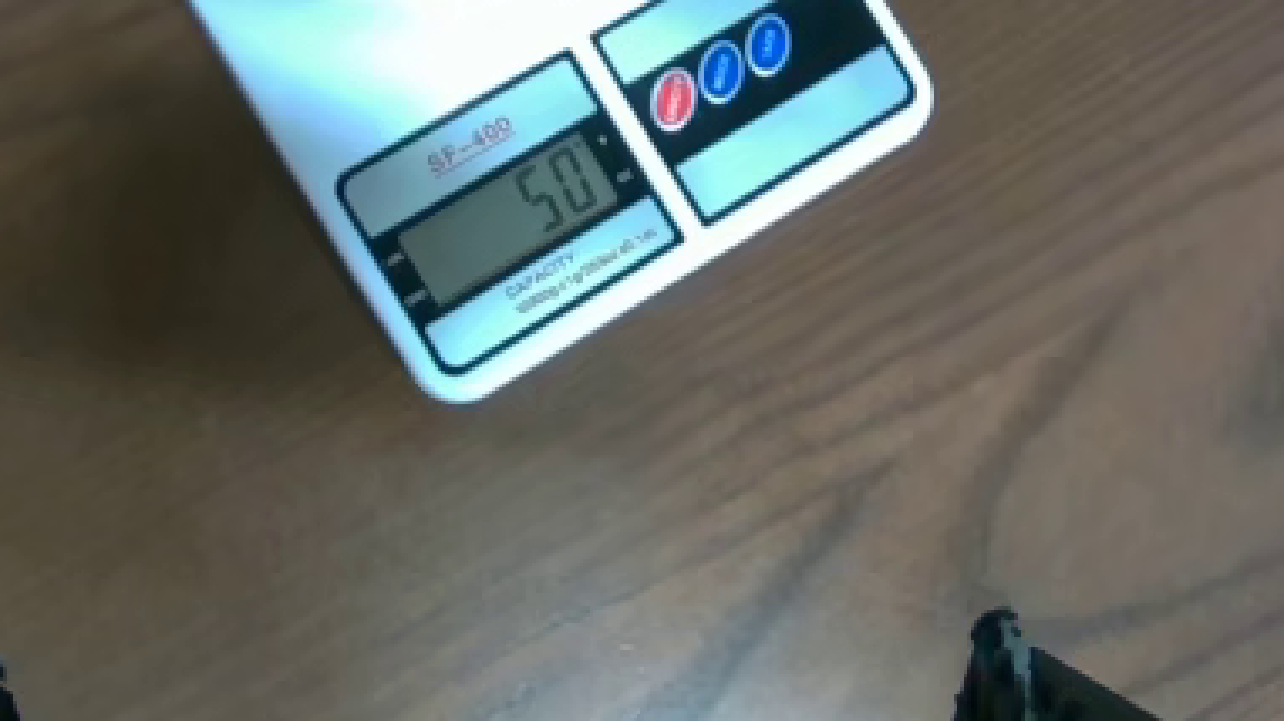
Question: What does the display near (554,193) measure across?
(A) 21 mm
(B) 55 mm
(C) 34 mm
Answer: A

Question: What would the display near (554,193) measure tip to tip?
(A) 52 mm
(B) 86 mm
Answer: A

